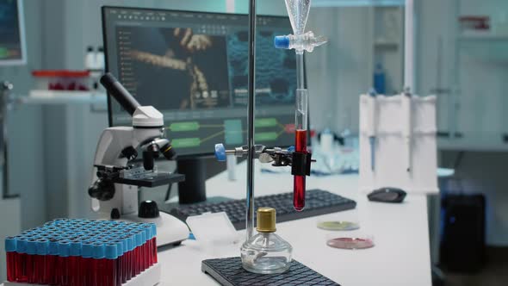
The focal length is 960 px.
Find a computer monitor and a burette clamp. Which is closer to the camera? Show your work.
Computer monitor: at (201, 79), depth ≈ 217.2 cm
Burette clamp: at (272, 157), depth ≈ 164.1 cm
Depths: 164.1 < 217.2
Answer: burette clamp
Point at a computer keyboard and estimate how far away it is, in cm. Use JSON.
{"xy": [276, 202], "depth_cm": 214.6}
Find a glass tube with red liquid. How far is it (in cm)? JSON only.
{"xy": [300, 146], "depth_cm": 161.3}
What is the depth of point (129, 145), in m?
1.810
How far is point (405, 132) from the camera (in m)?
2.410
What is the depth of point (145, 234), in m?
1.585
